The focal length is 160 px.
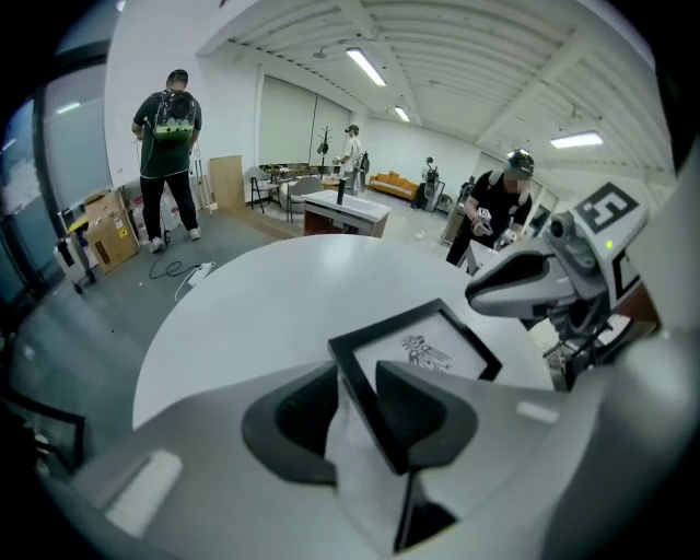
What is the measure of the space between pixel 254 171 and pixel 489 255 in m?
3.576

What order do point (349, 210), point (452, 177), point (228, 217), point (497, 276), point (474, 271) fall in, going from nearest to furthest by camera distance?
point (497, 276) < point (474, 271) < point (349, 210) < point (228, 217) < point (452, 177)

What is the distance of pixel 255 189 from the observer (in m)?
2.460

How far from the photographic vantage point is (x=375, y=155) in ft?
16.121

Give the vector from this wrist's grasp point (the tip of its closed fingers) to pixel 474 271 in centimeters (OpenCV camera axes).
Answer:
(71.3, -10.6, 77.3)

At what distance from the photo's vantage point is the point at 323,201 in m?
1.097

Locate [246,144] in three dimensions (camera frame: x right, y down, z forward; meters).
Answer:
(-1.926, -2.399, 2.112)

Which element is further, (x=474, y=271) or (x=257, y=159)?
(x=257, y=159)

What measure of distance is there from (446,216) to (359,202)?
16.473 ft

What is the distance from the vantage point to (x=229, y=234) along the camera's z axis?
1445mm

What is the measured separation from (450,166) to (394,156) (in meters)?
1.868

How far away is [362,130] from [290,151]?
3074mm

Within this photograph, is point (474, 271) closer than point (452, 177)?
Yes

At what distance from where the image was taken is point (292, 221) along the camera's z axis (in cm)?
243.3

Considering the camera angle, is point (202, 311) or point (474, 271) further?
point (474, 271)

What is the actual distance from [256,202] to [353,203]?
2.704 metres

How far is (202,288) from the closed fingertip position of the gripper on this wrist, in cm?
22.2

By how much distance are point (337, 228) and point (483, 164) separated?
5778 millimetres

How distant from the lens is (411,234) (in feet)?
10.259

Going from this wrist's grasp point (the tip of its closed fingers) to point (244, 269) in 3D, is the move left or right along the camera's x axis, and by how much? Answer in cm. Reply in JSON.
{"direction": "left", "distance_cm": 16.7}

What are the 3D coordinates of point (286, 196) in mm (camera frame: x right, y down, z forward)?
(-1225, -1482, 2597)

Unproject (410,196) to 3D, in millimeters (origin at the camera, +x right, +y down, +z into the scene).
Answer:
(1864, -2864, 5115)

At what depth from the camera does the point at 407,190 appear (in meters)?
5.120

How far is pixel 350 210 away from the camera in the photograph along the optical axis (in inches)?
41.46

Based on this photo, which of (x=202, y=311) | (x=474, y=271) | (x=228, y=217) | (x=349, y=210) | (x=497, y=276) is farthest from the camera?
(x=228, y=217)

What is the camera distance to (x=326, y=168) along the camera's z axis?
4.579m
